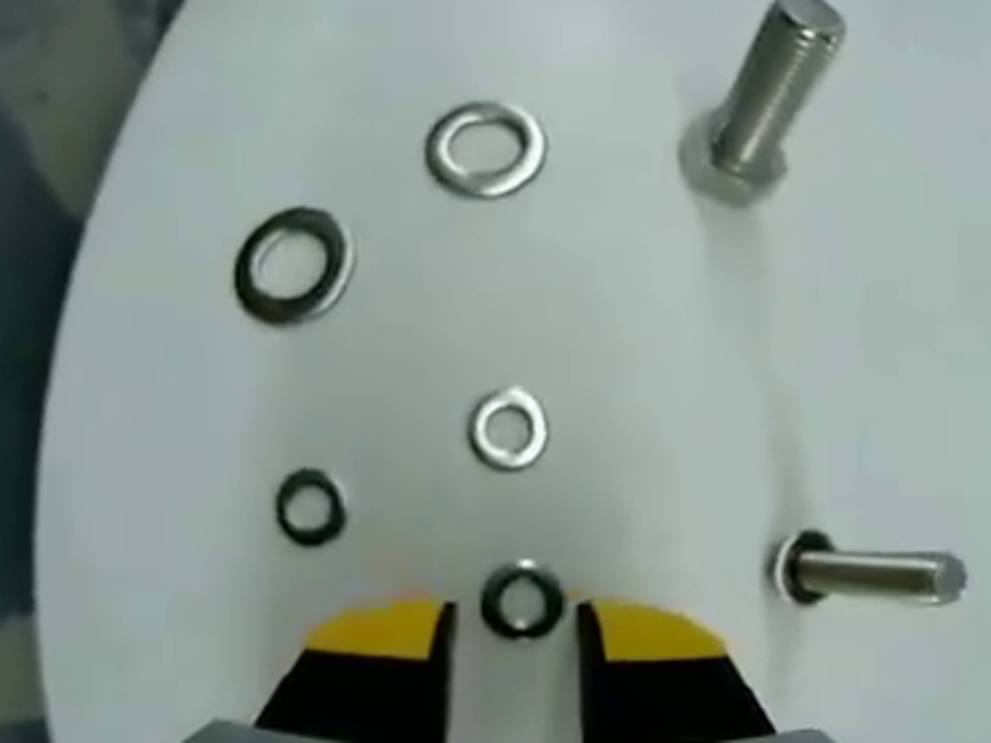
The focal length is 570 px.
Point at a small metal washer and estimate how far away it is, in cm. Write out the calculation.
Position in the image: (462, 179)
Endpoints: (427, 150), (544, 150)
Size in the image = 544 - 427 = 117 px
Actual size ≈ 3.5 cm
Depth = focal length · actual size / size in the image = 570 · 3.5 / 117 = 17.1 cm
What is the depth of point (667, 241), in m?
0.15
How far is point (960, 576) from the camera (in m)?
0.06
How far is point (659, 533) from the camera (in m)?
0.13
